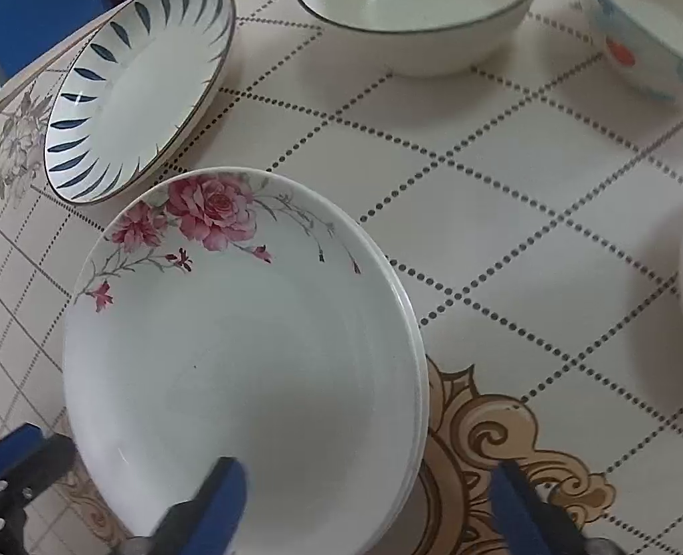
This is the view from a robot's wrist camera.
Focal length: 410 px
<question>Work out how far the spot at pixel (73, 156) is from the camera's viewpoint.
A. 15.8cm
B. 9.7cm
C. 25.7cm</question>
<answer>C.</answer>
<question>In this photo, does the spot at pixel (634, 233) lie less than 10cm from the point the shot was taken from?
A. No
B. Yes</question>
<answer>A.</answer>
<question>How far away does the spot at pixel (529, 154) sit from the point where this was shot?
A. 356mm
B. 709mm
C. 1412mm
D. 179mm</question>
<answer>D.</answer>
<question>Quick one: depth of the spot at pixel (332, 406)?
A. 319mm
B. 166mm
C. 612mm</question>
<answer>B.</answer>
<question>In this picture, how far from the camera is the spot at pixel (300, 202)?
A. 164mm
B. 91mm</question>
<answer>A.</answer>
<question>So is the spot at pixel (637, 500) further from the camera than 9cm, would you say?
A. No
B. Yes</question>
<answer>B.</answer>
